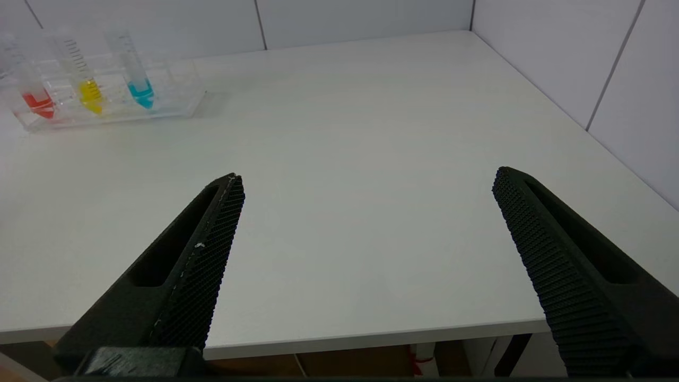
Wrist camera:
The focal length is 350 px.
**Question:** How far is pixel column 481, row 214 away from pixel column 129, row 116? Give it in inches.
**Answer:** Around 19.9 in, point to point.

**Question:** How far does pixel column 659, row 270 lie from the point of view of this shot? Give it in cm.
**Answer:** Estimated at 26.6 cm.

